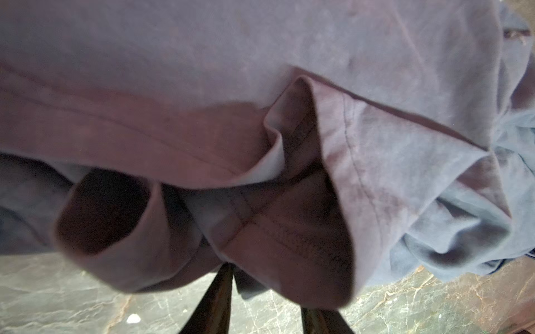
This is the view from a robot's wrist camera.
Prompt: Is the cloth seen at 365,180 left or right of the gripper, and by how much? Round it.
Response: For the cloth seen at 365,180: 4 centimetres to the right.

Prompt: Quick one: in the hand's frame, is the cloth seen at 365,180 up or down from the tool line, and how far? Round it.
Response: The up/down move of the end effector in its own frame that lines it up with the cloth seen at 365,180 is 5 centimetres up.

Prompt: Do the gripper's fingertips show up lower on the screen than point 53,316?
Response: No.

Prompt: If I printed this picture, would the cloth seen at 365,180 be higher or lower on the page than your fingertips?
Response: In the picture, the cloth seen at 365,180 appears higher than the fingertips.

